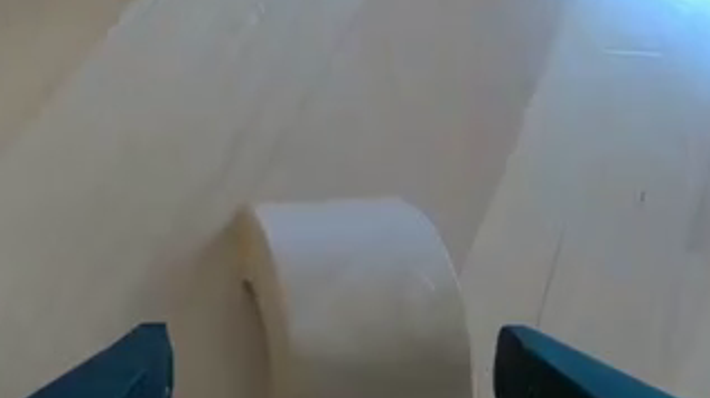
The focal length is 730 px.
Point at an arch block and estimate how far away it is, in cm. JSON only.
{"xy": [357, 354], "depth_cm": 12.2}
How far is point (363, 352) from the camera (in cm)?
12.3
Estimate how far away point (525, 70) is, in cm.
19.8
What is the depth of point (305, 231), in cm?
13.3
